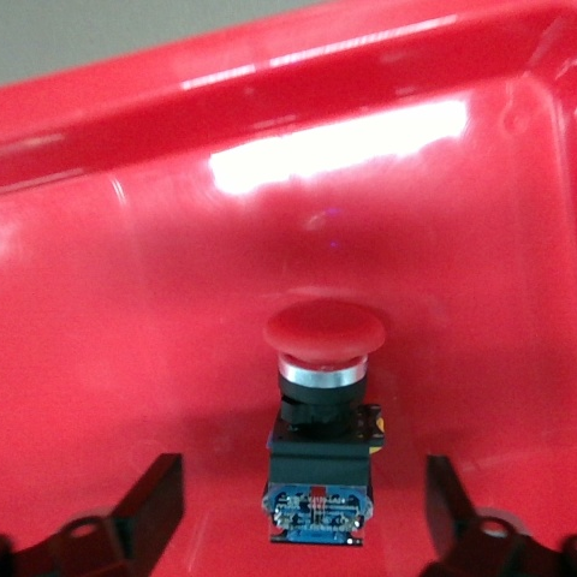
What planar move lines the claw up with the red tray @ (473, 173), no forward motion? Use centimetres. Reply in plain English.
Lining the jaws up with the red tray requires a translation of 6 cm right and 10 cm up.

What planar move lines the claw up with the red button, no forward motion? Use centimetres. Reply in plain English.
Lining the jaws up with the red button requires a translation of 1 cm right and 5 cm up.

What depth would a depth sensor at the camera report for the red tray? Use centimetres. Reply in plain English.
In this image, the depth of the red tray is roughly 15 cm.

